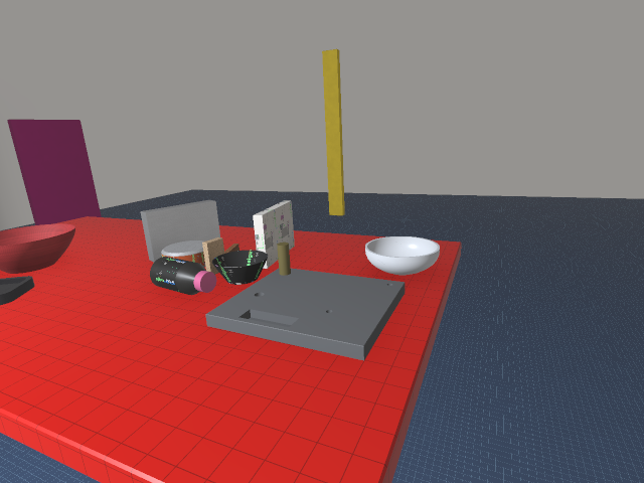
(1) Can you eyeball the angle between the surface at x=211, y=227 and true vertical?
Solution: 0 deg
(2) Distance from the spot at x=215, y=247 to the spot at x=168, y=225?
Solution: 150 mm
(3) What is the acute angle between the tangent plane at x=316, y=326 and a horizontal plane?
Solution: 0 deg
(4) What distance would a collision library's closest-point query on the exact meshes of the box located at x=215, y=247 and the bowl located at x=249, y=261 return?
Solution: 12 mm
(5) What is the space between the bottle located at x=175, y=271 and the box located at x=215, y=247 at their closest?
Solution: 38 mm
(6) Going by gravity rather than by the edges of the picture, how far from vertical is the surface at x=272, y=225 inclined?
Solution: 0 deg
